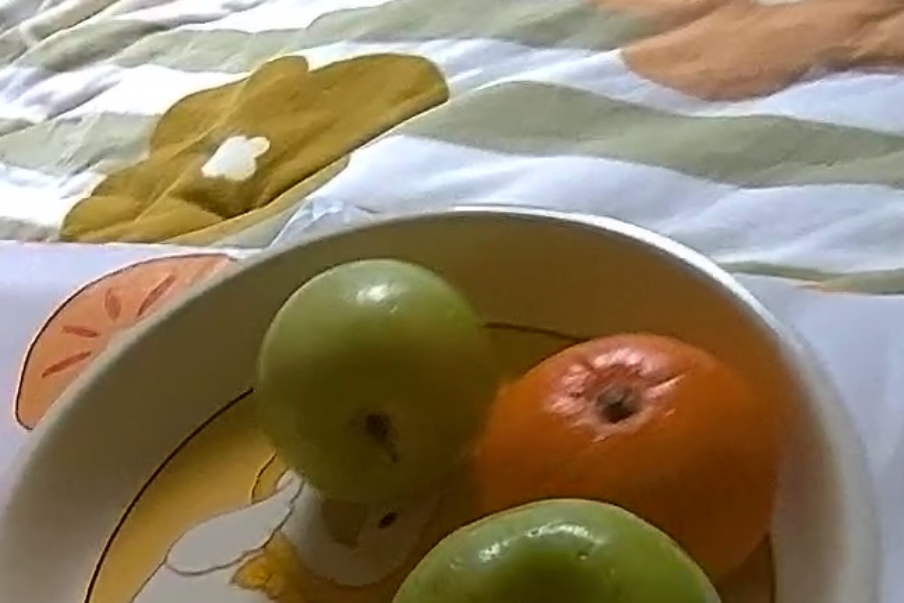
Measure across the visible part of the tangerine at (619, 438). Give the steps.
Real size ≈ 5.7 cm
Edge pixels: (496, 403), (777, 484)
Apparent size = √((777 − 496)² + (484 − 403)²) = 292 px
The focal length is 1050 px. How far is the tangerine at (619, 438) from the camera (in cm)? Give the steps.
Depth = focal length × real size ÷ apparent size = 1050 × 5.7 ÷ 292 = 20.5 cm
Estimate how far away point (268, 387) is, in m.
0.225
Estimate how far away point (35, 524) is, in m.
0.230
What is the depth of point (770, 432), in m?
0.200
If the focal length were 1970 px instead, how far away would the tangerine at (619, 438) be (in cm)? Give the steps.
Depth = focal length × real size ÷ apparent size = 1970 × 5.7 ÷ 292 = 38.5 cm
